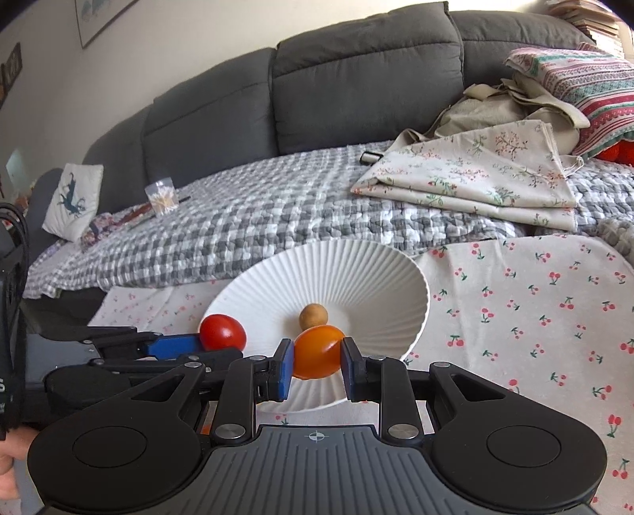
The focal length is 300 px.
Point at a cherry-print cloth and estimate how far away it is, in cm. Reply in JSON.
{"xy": [535, 315], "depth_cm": 20.9}
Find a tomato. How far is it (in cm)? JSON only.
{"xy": [317, 360], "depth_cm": 13.0}
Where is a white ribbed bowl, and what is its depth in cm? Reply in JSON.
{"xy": [373, 290], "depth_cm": 28.3}
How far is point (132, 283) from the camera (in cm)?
48.1
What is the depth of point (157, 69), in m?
0.974
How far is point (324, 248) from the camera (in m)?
0.340
